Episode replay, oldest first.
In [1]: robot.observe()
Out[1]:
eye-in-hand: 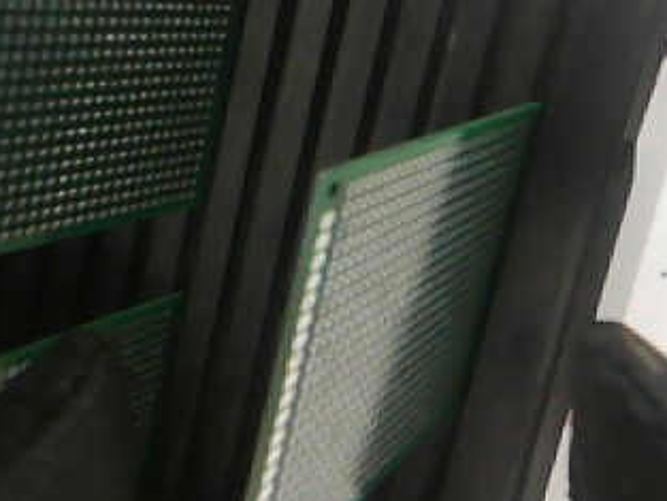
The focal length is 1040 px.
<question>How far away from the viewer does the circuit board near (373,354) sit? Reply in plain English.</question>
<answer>The circuit board near (373,354) has a depth from the camera of 15.0 centimetres.</answer>
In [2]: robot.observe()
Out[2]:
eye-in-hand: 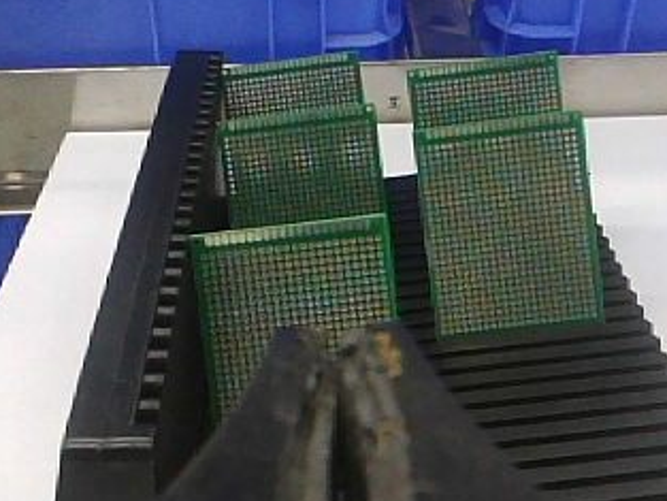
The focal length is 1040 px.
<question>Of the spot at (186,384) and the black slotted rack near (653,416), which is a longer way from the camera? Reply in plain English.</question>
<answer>As for the spot at (186,384) and the black slotted rack near (653,416), the farther away is the black slotted rack near (653,416).</answer>
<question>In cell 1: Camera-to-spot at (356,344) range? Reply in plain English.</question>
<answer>The spot at (356,344) is at a depth of 14.2 centimetres.</answer>
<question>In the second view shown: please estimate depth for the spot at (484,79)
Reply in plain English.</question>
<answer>The spot at (484,79) sits 40.3 centimetres from the camera.</answer>
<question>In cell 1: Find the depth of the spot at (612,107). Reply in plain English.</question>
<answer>The spot at (612,107) sits 17.8 centimetres from the camera.</answer>
